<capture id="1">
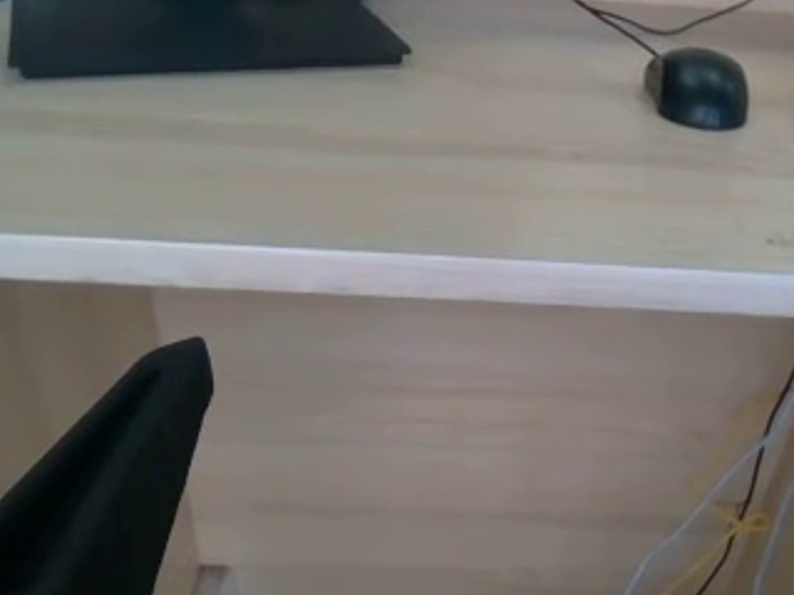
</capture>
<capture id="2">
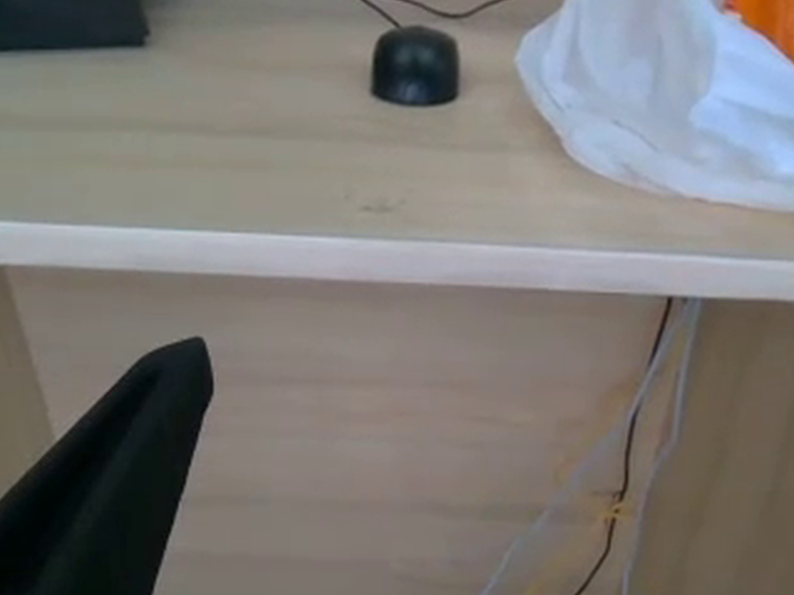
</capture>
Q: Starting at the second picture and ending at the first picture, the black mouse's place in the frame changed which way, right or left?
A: right
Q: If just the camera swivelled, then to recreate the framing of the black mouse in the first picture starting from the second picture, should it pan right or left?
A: left
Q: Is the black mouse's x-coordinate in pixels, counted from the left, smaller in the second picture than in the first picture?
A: yes
